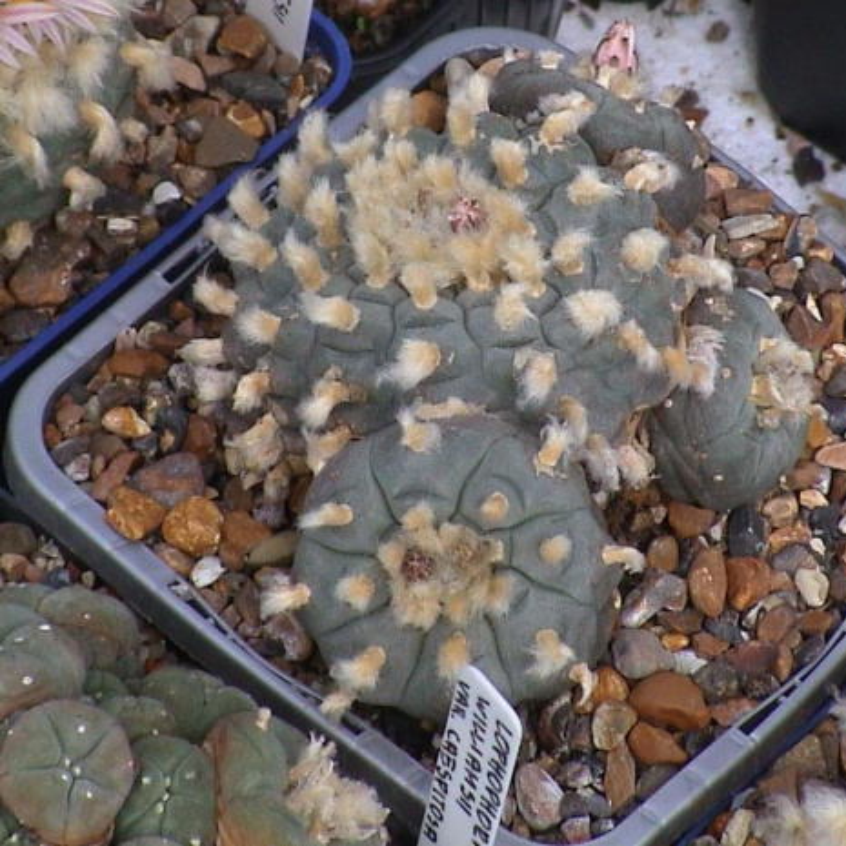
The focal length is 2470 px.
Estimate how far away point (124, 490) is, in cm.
44.7
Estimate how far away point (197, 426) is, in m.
0.46
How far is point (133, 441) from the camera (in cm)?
46.0
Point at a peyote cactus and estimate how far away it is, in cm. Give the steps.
Pixel: (481, 372)
Opposite edges: (393, 705), (574, 77)
Size in pixels = √((574 - 393)² + (705 - 77)²) = 654 px
True size ≈ 11.1 cm
Distance = focal length · true size / size in pixels = 2470 · 11.1 / 654 = 41.9 cm
